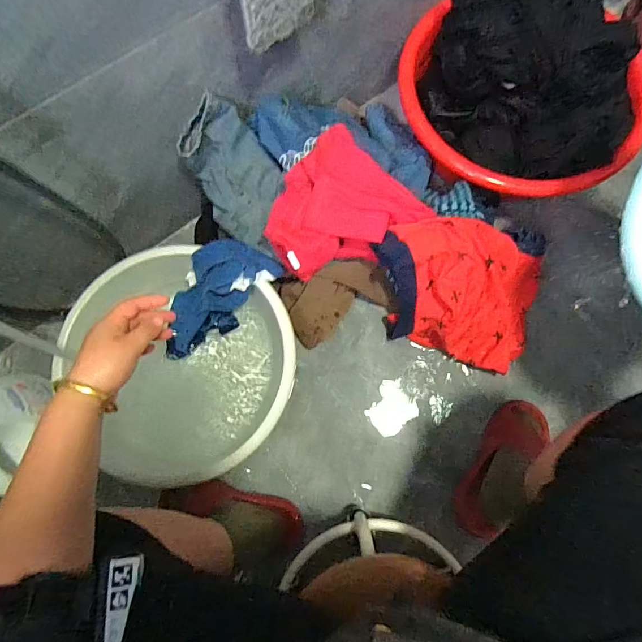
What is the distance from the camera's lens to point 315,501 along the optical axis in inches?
29.20

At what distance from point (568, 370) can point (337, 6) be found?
78.3cm

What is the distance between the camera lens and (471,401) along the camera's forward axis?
793 mm

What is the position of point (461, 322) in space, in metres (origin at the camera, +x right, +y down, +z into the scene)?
(0.249, 0.002, 0.710)

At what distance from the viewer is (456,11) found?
711 mm

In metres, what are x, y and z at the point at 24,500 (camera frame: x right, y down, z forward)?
(-0.228, 0.138, 0.309)

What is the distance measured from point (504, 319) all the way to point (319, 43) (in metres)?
0.584

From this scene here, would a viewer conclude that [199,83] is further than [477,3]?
No

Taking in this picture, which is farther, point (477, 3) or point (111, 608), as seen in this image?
point (477, 3)

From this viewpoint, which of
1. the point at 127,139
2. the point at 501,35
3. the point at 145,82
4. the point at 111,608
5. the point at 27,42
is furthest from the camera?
the point at 501,35

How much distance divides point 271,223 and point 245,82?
242 mm

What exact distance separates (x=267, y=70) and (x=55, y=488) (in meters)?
0.659

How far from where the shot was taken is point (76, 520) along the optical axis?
33.9 centimetres

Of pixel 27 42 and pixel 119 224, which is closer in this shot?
pixel 27 42

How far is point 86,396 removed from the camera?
361 mm

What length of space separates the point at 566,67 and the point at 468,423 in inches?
26.28

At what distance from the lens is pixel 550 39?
0.683 metres

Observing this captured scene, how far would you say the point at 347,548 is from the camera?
0.723 metres

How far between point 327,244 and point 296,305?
0.518 feet

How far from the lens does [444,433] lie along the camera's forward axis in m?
0.781

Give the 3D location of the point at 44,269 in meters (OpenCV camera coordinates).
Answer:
(-0.496, -0.092, 0.714)

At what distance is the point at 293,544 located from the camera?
68.1 cm

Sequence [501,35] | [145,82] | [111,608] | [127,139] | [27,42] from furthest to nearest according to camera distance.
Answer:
[501,35] → [127,139] → [145,82] → [27,42] → [111,608]
